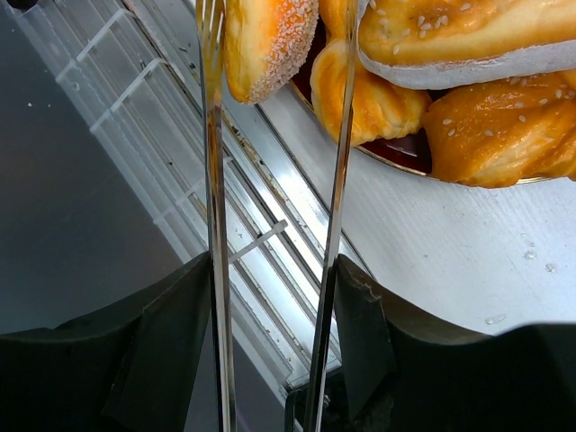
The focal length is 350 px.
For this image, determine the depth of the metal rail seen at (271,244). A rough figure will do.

About 30 centimetres

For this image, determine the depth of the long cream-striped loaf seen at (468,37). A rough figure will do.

About 15 centimetres

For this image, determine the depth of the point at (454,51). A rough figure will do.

About 16 centimetres

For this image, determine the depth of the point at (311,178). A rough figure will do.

About 27 centimetres

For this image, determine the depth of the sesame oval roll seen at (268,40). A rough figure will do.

About 18 centimetres

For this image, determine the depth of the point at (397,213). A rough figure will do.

About 26 centimetres

